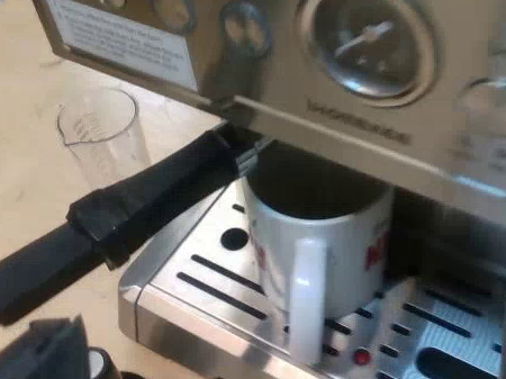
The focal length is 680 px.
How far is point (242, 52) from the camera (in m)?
0.24
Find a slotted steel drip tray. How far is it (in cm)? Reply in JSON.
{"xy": [193, 303], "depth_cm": 42.5}
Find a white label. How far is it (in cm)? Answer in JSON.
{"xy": [138, 46], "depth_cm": 26.9}
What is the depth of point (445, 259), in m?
0.44
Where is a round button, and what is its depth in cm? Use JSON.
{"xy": [498, 110], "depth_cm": 20.2}
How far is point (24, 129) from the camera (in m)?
0.61
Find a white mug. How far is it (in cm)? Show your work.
Location: (341, 263)
Opposite edges: (255, 250), (384, 263)
Size in the image = √((384 - 255)² + (263 - 250)²) = 130 px
Actual size ≈ 7.5 cm
Distance from the camera = focal length · actual size / size in the image = 680 · 7.5 / 130 = 39.2 cm
